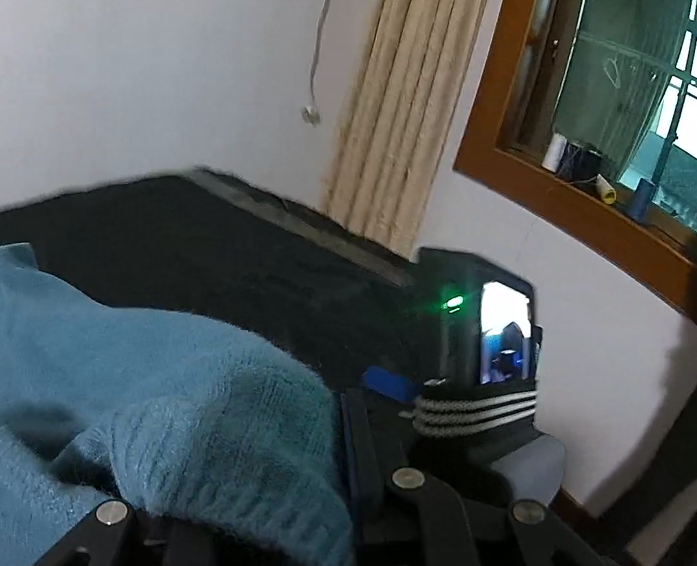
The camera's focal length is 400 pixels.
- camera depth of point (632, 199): 88 cm
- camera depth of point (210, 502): 7 cm
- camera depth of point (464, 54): 101 cm
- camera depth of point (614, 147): 93 cm
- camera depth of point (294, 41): 103 cm
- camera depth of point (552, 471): 16 cm
